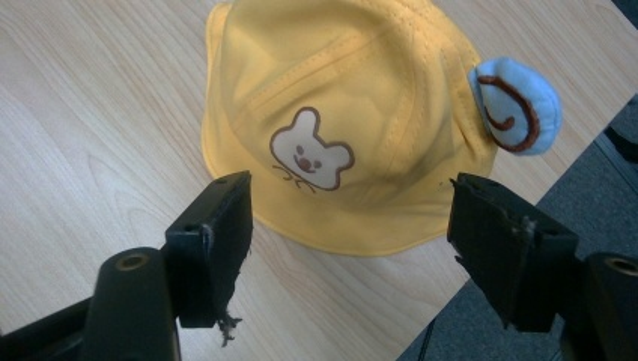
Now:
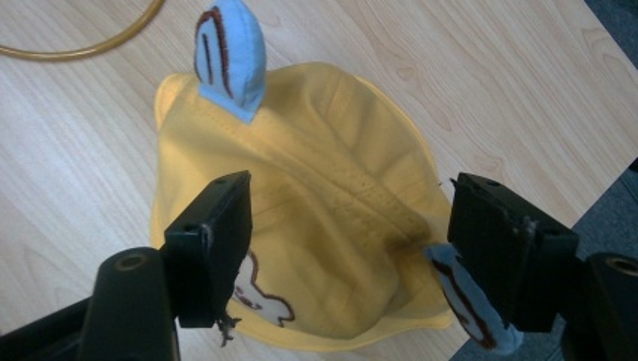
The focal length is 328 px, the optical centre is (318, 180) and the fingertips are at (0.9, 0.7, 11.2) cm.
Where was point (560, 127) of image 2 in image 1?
[563, 65]
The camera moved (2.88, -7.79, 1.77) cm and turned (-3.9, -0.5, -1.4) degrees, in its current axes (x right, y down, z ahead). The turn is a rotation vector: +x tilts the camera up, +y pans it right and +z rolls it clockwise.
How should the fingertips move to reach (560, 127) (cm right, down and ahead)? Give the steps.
Same point in image 1: (563, 65)
Lens distortion: small
Corrected for the turn = (563, 65) rotated by (3.9, 0.5, 1.4) degrees = (577, 45)
Shift in y = 45 − 127 = -82 px
Pixels from centre = 45 − 180 = -135 px
Depth = (focal length × move down − pixels from centre × move ahead) ÷ shift = (328 × (-7.79) − (-135) × 1.77) ÷ (-82) = (-2555.12 − (-238.95)) ÷ (-82) = -2316.17 ÷ (-82) = 28.2 cm
Right of the camera ≈ 21.0 cm
Down from the camera ≈ -4.6 cm
From the fingertips = (right, down, depth) − fingertips = (21.0, -4.6, 28.2) − (0.9, 0.7, 11.2) = (20.1, -5.3, 17.0) cm
Between the fingers? no
